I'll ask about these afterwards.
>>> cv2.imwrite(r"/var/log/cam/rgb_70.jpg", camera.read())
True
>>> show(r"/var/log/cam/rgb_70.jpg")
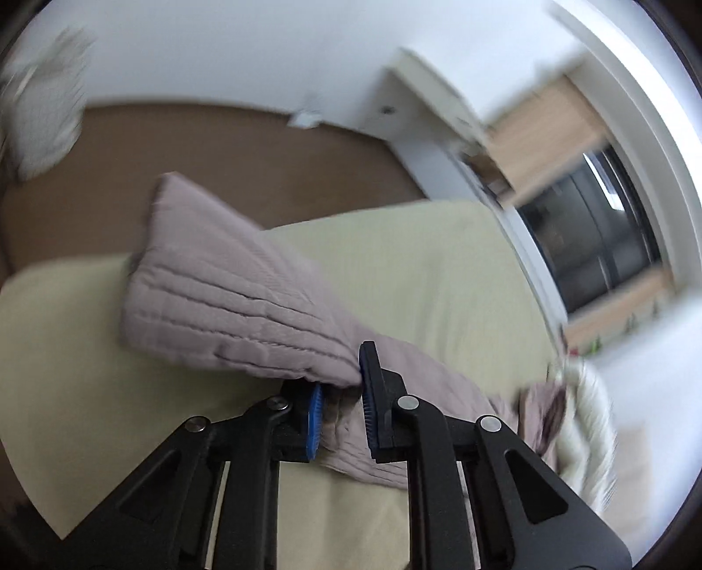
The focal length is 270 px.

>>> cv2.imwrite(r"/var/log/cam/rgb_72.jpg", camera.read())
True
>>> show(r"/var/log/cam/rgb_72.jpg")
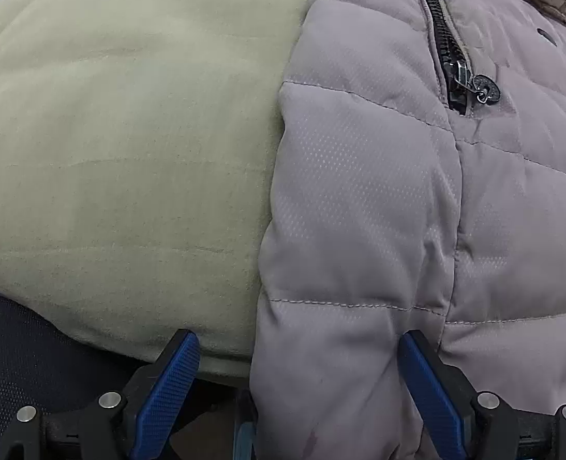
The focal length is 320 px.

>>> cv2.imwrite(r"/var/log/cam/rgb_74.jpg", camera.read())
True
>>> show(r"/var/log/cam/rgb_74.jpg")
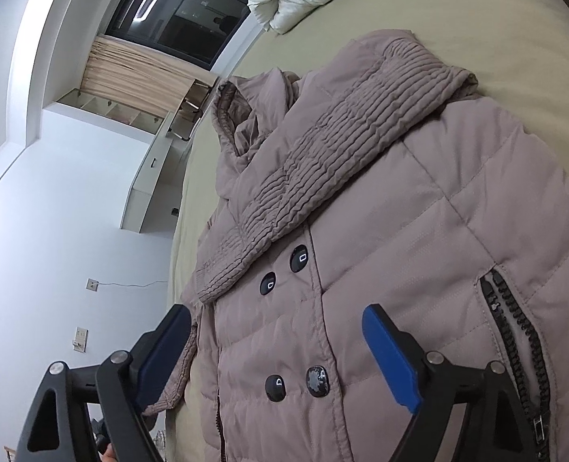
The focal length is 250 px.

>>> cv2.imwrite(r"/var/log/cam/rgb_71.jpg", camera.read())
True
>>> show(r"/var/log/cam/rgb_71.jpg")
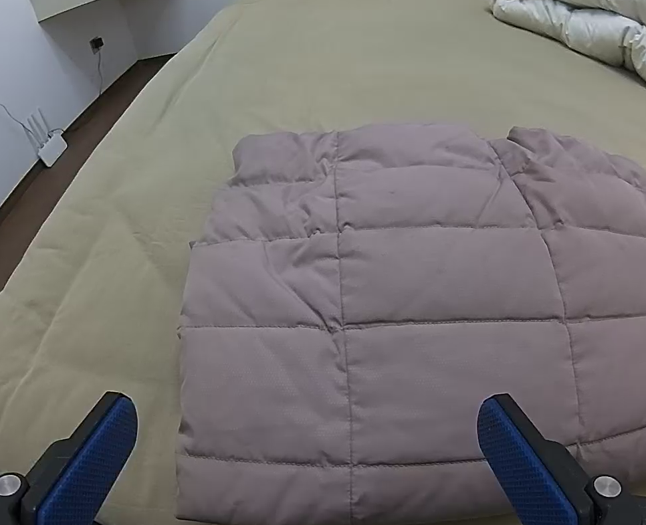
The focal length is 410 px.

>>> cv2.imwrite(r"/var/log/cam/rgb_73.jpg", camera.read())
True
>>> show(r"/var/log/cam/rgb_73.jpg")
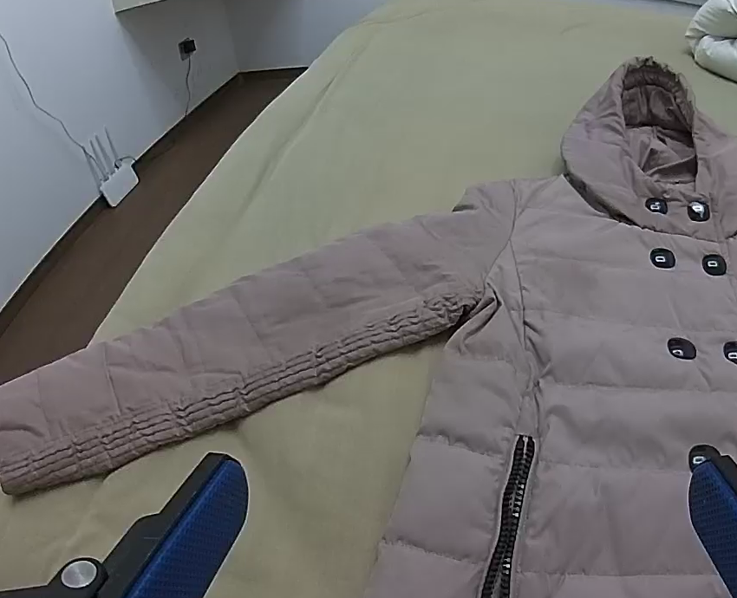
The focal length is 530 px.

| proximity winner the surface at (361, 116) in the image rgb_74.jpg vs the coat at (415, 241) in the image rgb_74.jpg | The coat at (415, 241) in the image rgb_74.jpg |
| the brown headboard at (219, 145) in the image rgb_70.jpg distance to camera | 103 centimeters |
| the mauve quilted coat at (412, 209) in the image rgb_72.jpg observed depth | 11 centimeters |
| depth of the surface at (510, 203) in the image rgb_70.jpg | 235 centimeters |
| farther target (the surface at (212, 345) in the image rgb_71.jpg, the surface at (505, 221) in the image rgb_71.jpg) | The surface at (505, 221) in the image rgb_71.jpg |
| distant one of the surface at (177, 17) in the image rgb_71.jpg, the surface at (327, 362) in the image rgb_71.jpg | The surface at (177, 17) in the image rgb_71.jpg |
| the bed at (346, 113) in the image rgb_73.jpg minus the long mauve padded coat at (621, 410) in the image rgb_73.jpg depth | 48 centimeters |
